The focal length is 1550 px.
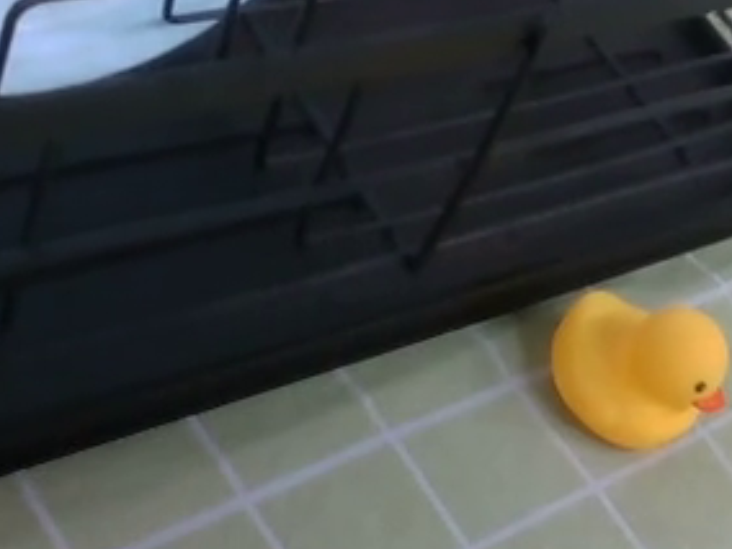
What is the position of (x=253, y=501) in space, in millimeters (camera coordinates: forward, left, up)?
(415, 30, -60)

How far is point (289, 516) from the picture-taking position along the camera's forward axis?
0.415 meters

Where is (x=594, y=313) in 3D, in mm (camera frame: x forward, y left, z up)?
(467, -69, -12)

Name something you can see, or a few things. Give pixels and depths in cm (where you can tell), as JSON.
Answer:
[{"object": "yellow rubber duck", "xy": [637, 367], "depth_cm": 45.1}, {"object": "black wire rack", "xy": [460, 106]}]

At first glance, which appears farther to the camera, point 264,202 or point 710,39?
point 710,39

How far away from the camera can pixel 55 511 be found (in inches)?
15.59

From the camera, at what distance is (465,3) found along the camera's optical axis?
56.6cm

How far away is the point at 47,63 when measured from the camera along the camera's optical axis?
1.466 feet

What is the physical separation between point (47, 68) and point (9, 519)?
0.130 meters

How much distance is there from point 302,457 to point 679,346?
0.113 m

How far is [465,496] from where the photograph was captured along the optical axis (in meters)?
0.437

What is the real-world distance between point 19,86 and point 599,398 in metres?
0.187

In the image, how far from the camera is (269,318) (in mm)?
429

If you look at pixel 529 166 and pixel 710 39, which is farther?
pixel 710 39

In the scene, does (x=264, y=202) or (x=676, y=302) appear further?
(x=676, y=302)

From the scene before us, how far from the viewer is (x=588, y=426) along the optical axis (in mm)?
463

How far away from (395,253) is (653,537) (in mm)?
112

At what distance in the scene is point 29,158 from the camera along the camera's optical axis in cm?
45.0
